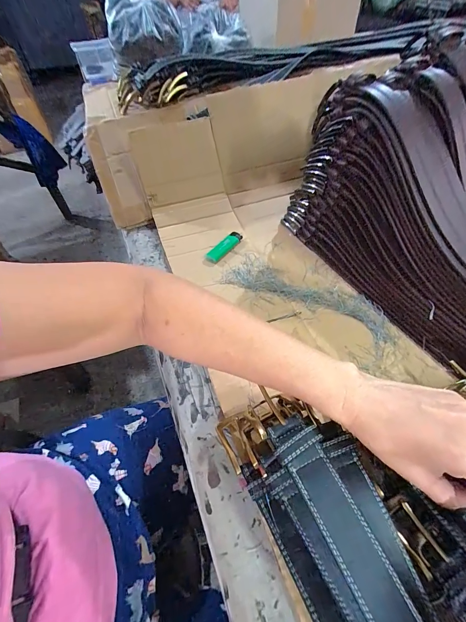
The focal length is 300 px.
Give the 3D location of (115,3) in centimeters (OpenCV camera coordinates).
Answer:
(-35.9, -93.6, 90.3)

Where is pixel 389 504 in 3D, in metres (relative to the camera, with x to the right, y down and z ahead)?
(0.141, 0.175, 0.267)

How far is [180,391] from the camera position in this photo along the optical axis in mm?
352

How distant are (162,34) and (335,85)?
92.1 cm

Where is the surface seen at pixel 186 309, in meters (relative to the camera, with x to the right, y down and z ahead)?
(-0.040, -0.002, 0.259)

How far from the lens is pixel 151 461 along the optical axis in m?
0.39

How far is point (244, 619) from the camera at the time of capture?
0.23 metres

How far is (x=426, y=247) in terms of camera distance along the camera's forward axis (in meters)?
0.39

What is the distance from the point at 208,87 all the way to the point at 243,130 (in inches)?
5.46

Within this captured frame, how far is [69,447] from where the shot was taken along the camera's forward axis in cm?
37.9

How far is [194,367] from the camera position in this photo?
0.37m

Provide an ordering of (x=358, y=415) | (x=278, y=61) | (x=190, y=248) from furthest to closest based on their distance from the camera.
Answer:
(x=278, y=61) > (x=190, y=248) > (x=358, y=415)

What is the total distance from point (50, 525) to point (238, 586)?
166 millimetres

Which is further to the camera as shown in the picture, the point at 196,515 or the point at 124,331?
the point at 196,515

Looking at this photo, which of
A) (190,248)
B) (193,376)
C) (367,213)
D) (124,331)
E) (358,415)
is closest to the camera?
(358,415)

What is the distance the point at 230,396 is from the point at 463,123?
18.38 inches

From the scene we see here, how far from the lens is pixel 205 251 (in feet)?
1.68

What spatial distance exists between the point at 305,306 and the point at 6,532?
39.3cm

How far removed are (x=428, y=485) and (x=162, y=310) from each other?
0.810 ft

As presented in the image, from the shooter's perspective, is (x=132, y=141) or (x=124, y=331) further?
(x=132, y=141)

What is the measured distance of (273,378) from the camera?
0.25 m

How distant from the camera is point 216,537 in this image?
26.1 cm

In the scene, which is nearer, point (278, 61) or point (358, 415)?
point (358, 415)
